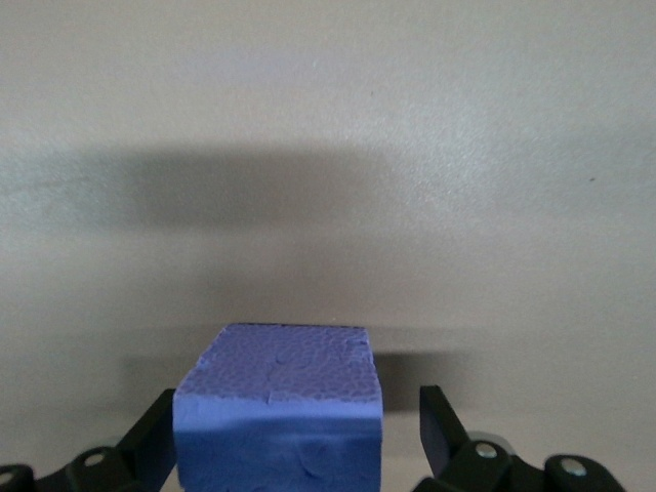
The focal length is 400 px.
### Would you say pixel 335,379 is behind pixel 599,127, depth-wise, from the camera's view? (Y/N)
N

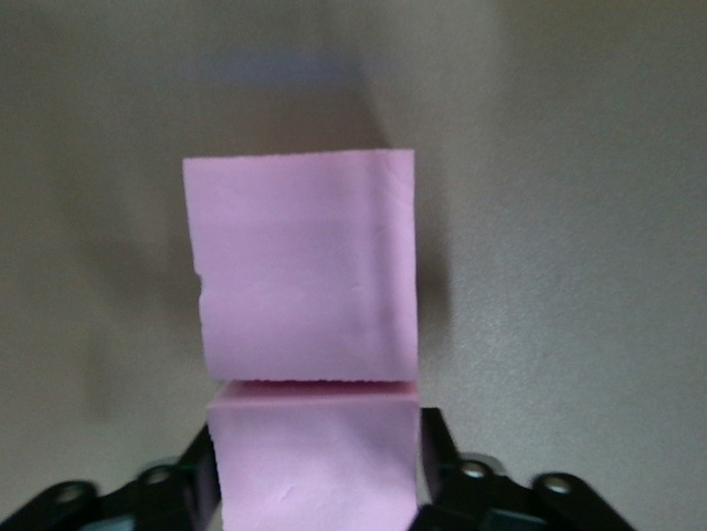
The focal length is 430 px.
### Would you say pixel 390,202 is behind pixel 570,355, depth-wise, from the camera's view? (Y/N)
N

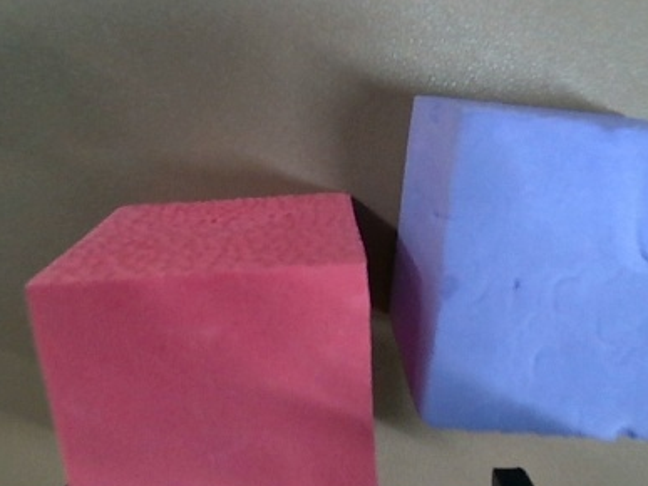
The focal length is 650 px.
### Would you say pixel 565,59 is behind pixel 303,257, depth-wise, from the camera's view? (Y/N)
Y

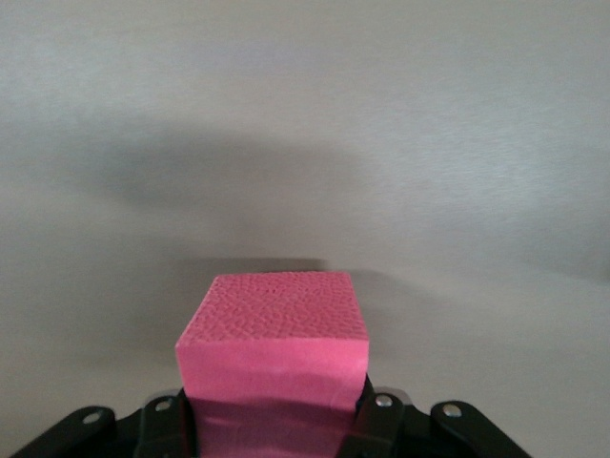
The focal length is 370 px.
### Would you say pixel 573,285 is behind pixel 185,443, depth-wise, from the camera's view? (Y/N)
Y

